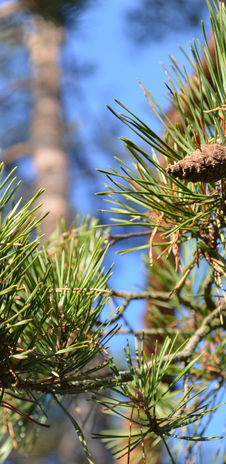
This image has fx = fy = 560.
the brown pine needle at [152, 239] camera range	32.1cm
